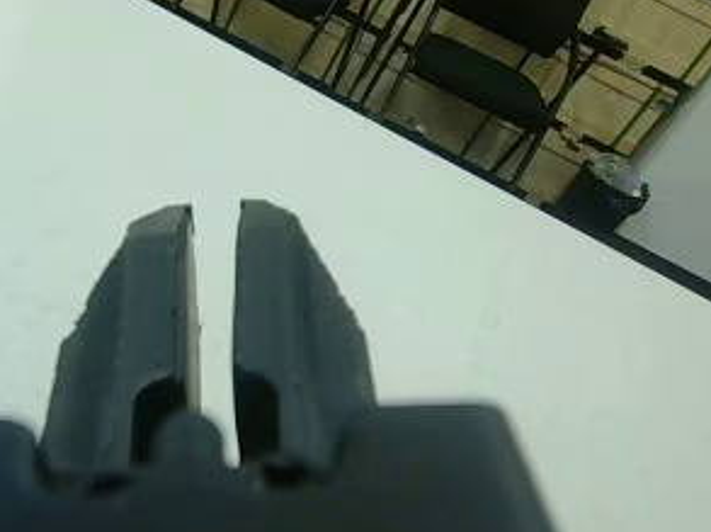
Q1. What's the spatial distance between the surface at x=656, y=207 and the surface at x=556, y=343? [centimetres] Tell me briefly.
A1. Straight line: 227.6 centimeters.

Q2. What's the spatial distance between the surface at x=573, y=125 and the surface at x=656, y=394? [centimetres] Tell me briefly.
A2. Straight line: 229.4 centimeters.

Q3. What's the spatial distance between the surface at x=120, y=66 and the surface at x=537, y=307? [centimetres] Tell me briefly.
A3. Straight line: 29.8 centimeters.

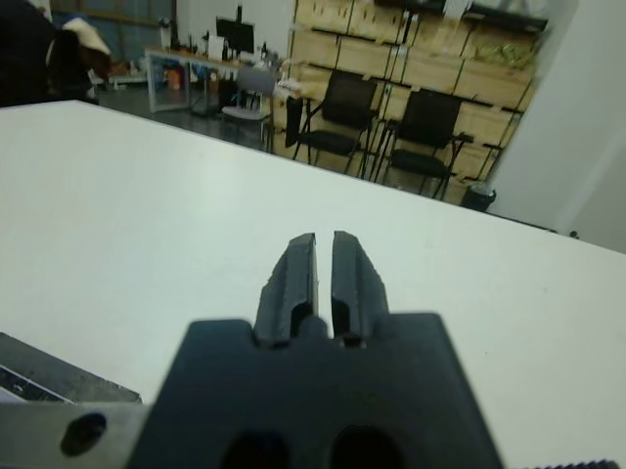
Q4. What's the spatial distance between the surface at x=420, y=62 and the surface at x=535, y=172? [centimetres] Tell me briefly.
A4. Straight line: 119.5 centimeters.

Q5. What's the spatial distance between the surface at x=139, y=72 and the surface at x=586, y=105? [centimetres] Tell me briefly.
A5. Straight line: 452.7 centimeters.

Q6. What's the spatial distance between the surface at x=515, y=203 and the surface at x=424, y=77? [centimetres] Tell me briefly.
A6. Straight line: 120.9 centimeters.

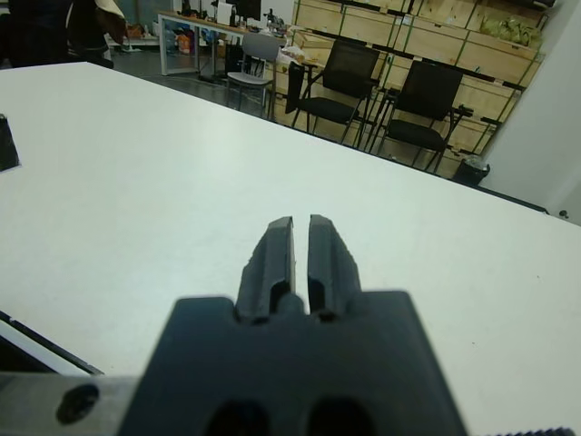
Q7. What's the spatial distance between the surface at x=417, y=161 and the surface at x=124, y=372? [centimetres] Tell me briefly.
A7. Straight line: 253.6 centimeters.

Q8. What's the spatial distance between the surface at x=432, y=85 and the surface at x=415, y=244? [centimetres] Tell me briefly.
A8. Straight line: 219.5 centimeters.

Q9. What's the spatial distance between the surface at x=367, y=63 and the surface at x=424, y=317? [centimetres] Tell me briefly.
A9. Straight line: 236.0 centimeters.

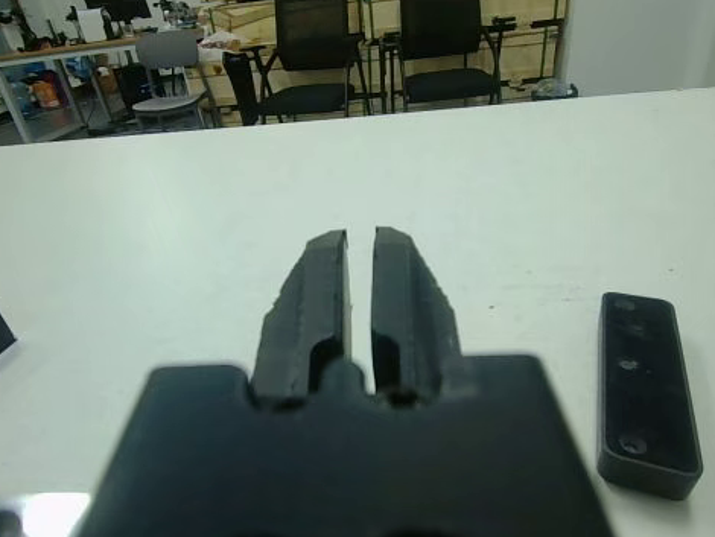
Q10. What's the spatial distance between the surface at x=708, y=505 and the surface at x=659, y=0? [centimetres] Tell me briefly.
A10. Straight line: 259.6 centimeters.

Q11. What's the spatial distance between the surface at x=680, y=247 and the surface at x=92, y=241? [centimetres] Tell me briefly.
A11. Straight line: 39.8 centimeters.

Q12. What's the spatial distance between the surface at x=204, y=8 and the surface at x=67, y=34? [centimetres] Tell me briefly.
A12. Straight line: 174.6 centimeters.

